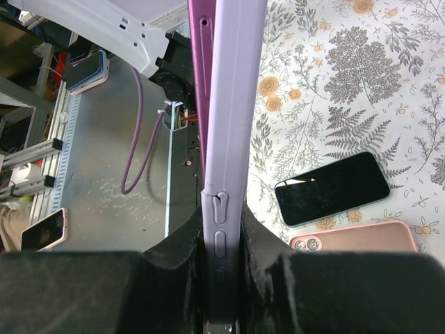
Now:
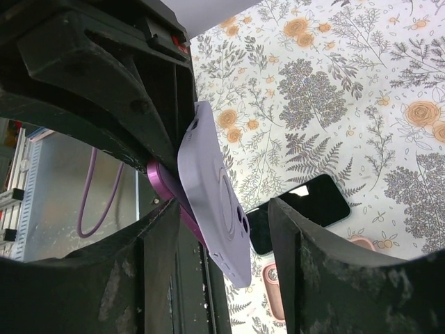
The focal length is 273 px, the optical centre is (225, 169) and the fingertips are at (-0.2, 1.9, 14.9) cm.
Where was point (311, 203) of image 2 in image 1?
[348, 180]
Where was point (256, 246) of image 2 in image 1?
[286, 217]
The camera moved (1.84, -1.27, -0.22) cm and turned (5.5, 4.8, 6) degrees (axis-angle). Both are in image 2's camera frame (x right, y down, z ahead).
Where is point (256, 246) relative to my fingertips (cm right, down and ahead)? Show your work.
In image 1: (286, 217)
Lens distortion: small
Without the rotation = (286, 217) rotated by (-5.5, -4.8, -6) degrees = (269, 238)
Disparity in x = 269 − 256 = 13 px
Pixels from centre = 269 − 225 = 44 px
Depth = (focal length × move right − pixels from centre × move ahead) / disparity = (273 × 1.84 − 44 × (-0.22)) / 13 = (502.32 − (-9.68)) / 13 = 512 / 13 = 39.4 cm
Right of the camera = (x − centre x) × depth / focal length = (256 − 225) × 39.4 / 273 = 4.5 cm
Down from the camera = (y − centre y) × depth / focal length = (246 − 169) × 39.4 / 273 = 11.1 cm
From the fingertips = (right, down, depth) − fingertips = (4.5, 11.1, 39.4) − (-0.2, 1.9, 14.9) = (4.7, 9.2, 24.5) cm
Between the fingers? no
